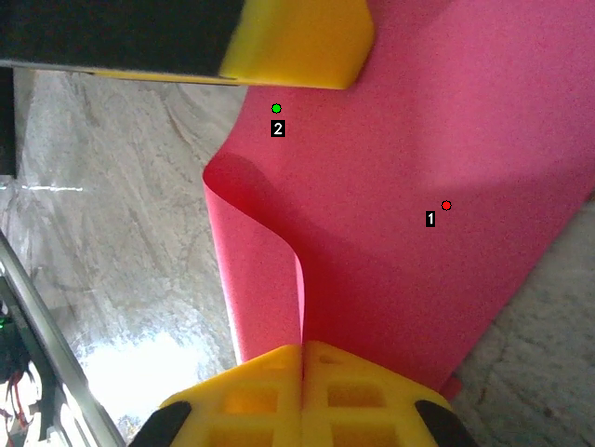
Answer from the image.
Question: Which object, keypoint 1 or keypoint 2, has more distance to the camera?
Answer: keypoint 2

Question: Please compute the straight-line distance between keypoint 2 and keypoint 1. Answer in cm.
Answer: around 5.6cm

